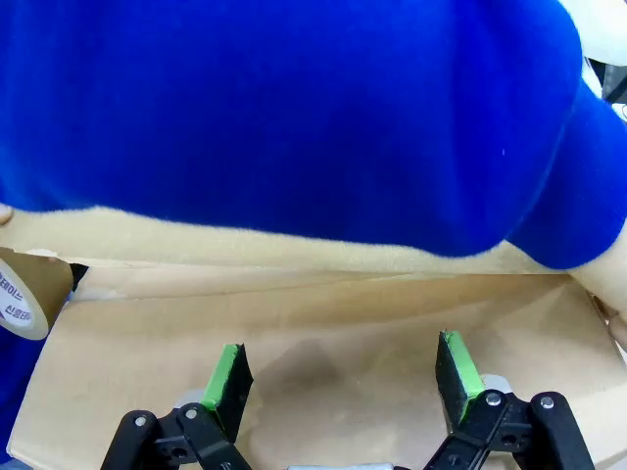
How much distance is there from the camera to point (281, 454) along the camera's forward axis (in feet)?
0.708

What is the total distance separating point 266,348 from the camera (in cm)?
29.0

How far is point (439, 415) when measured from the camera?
0.714 ft

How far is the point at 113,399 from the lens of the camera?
264 millimetres

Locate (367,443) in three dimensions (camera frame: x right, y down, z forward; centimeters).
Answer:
(3.7, 13.8, 21.3)

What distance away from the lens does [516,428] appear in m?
0.092

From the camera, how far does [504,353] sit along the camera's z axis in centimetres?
24.0

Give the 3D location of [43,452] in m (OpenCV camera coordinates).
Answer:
(-0.253, 0.200, 0.218)

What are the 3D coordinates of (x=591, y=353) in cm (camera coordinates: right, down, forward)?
(22.6, 9.3, 21.5)

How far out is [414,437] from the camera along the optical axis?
0.686ft

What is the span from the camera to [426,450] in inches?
7.86

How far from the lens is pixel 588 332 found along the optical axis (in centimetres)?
23.1
